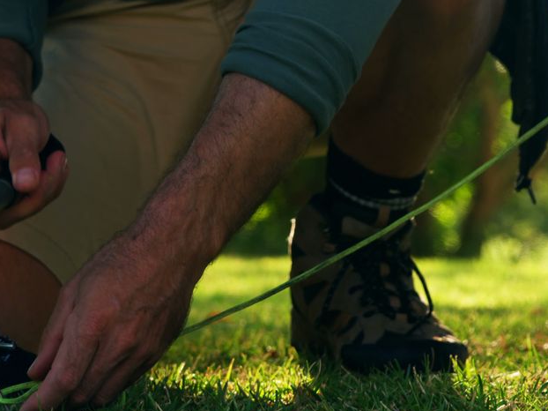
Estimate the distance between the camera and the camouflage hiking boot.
roughly 5.5 ft

